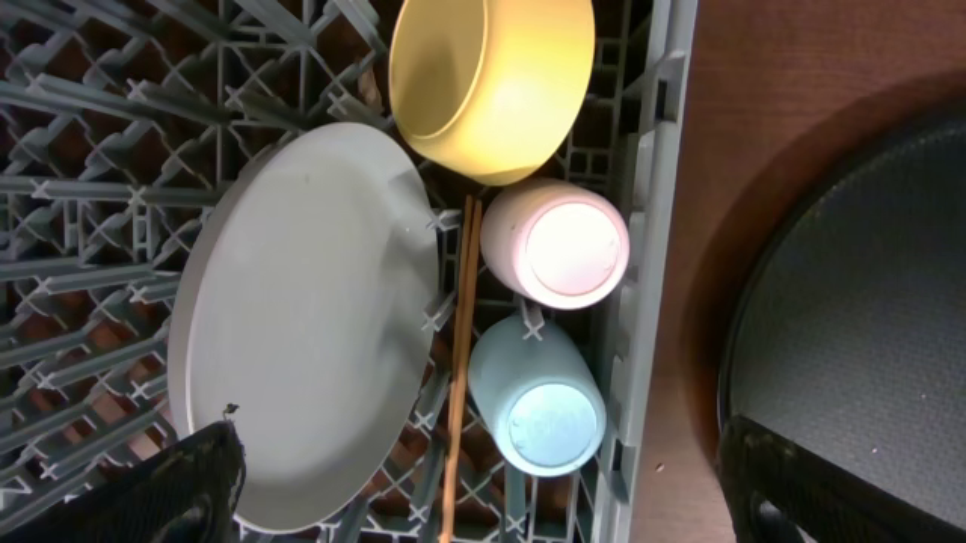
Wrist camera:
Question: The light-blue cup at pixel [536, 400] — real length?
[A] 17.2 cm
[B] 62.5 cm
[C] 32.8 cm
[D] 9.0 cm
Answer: [D] 9.0 cm

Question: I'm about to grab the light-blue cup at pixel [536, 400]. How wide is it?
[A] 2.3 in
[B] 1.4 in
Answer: [A] 2.3 in

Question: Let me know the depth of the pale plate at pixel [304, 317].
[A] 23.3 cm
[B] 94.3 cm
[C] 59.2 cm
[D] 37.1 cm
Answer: [A] 23.3 cm

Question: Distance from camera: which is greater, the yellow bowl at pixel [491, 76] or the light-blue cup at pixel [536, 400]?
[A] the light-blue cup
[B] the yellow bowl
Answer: [A] the light-blue cup

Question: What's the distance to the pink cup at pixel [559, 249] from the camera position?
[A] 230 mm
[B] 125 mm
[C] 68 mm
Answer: [A] 230 mm

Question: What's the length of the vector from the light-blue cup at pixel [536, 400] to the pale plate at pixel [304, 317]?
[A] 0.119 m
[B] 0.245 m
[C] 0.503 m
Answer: [A] 0.119 m

